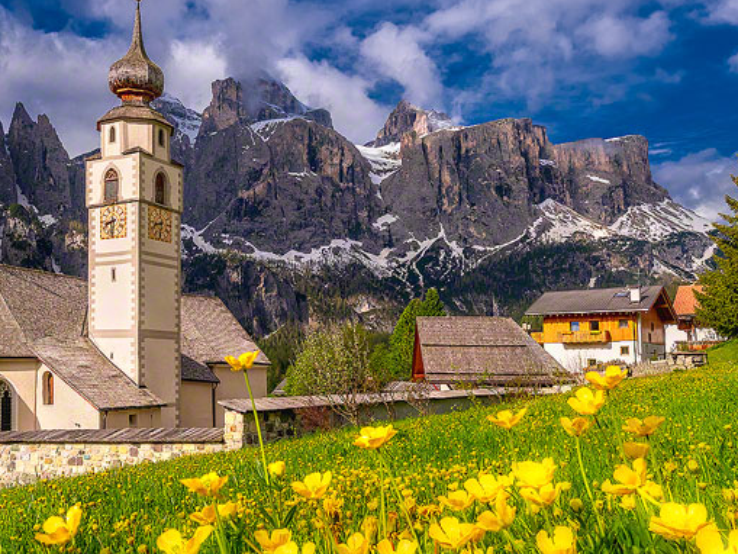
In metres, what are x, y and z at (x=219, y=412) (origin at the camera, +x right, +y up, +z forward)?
(-8.08, -7.33, 35.35)

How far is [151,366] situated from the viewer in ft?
94.3

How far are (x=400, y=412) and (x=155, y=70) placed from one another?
809 inches

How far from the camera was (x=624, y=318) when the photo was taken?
68822 mm

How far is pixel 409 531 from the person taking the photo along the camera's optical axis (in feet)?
8.27

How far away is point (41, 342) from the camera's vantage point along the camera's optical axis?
27628 mm

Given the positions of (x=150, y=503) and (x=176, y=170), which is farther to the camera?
(x=176, y=170)

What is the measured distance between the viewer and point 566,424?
2.56 m

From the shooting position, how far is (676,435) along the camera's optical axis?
644 cm

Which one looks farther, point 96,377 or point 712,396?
point 96,377

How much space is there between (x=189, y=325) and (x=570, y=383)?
2033 cm

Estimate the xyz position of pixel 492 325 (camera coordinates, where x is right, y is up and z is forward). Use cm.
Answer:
(823, -349, 4735)

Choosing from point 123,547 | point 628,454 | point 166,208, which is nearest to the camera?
point 628,454

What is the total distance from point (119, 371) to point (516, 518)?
27.8 meters

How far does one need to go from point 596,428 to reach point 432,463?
1.89m

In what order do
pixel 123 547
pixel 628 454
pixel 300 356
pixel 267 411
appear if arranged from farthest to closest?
pixel 300 356
pixel 267 411
pixel 123 547
pixel 628 454

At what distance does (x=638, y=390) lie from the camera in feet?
42.0

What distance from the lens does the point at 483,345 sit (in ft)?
148

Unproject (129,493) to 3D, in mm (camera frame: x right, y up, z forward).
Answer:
(-2423, -2192, 6480)

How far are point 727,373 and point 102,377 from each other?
71.8ft

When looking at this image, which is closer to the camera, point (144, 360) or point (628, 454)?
point (628, 454)

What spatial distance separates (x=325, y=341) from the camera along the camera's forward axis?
47971 millimetres

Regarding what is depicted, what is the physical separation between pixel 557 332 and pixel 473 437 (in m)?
66.3
